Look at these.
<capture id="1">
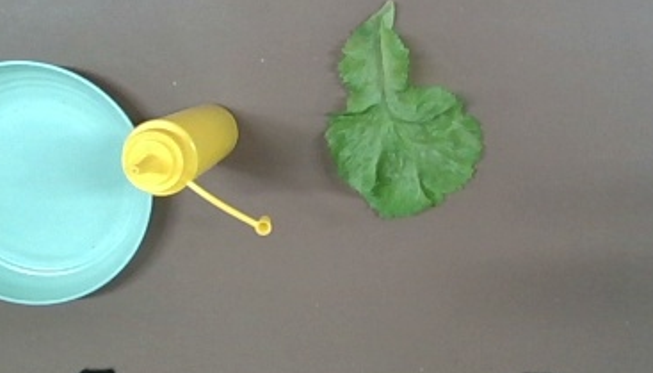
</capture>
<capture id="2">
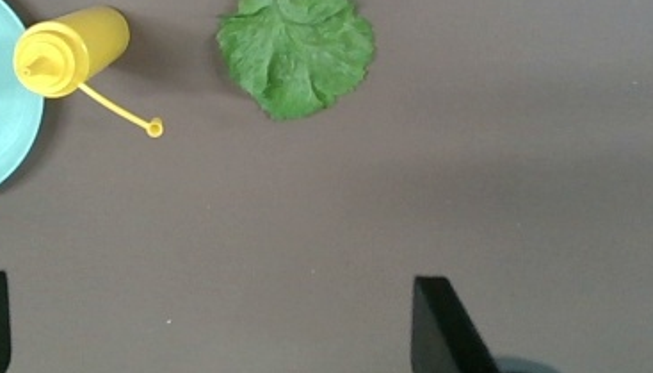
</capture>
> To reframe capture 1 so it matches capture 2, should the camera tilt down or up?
down
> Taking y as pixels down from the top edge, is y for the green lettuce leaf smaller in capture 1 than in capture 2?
no
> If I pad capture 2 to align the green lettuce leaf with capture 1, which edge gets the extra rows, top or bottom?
top
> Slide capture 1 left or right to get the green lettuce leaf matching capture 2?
left
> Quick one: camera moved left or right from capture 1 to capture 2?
right
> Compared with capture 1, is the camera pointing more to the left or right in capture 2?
right
